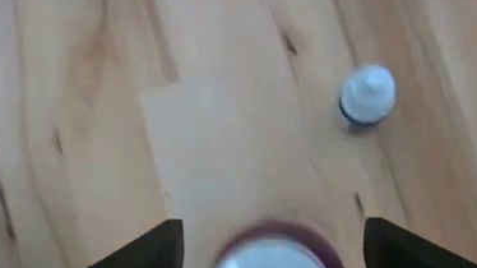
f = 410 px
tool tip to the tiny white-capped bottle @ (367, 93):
0.058 m
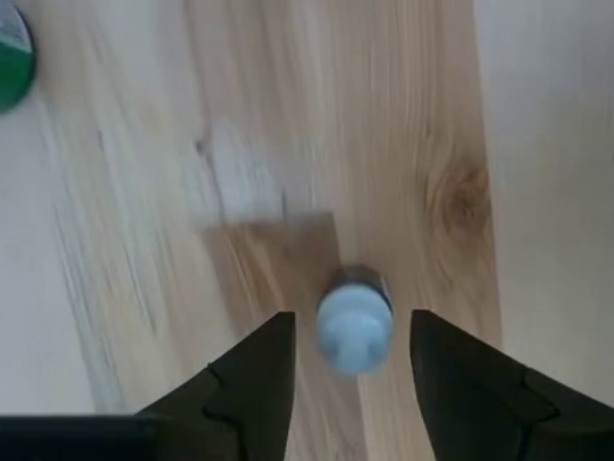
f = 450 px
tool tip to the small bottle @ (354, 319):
0.009 m
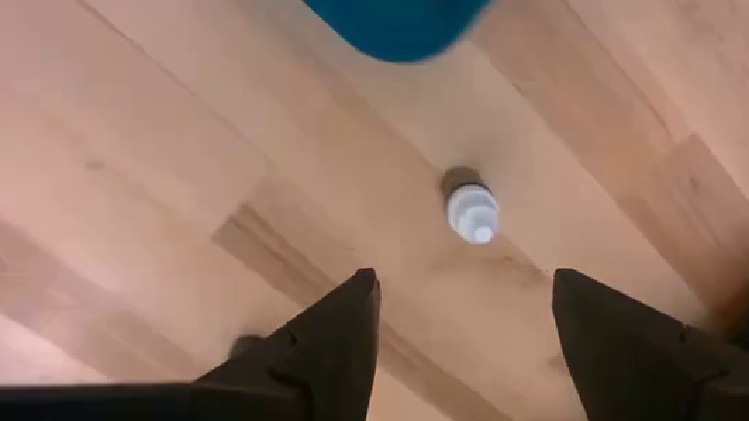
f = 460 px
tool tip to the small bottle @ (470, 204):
0.062 m
